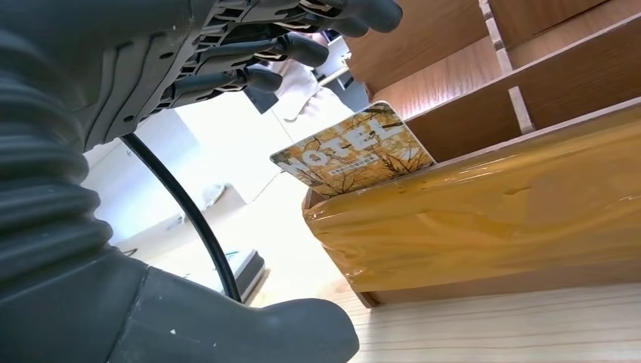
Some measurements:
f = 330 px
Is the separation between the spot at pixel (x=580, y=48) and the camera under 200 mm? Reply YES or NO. YES
